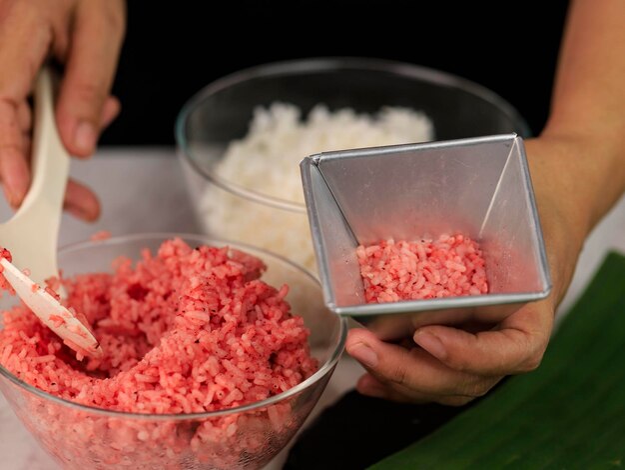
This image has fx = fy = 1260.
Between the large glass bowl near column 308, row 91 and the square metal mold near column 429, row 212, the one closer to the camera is the square metal mold.
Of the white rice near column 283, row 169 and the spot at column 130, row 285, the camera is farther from the white rice near column 283, row 169.
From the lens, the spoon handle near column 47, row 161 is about 22.1 inches away.
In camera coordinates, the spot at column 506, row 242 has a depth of 18.7 inches.
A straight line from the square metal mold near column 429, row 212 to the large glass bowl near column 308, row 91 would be 8.6 inches long.
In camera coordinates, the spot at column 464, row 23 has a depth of 28.8 inches.
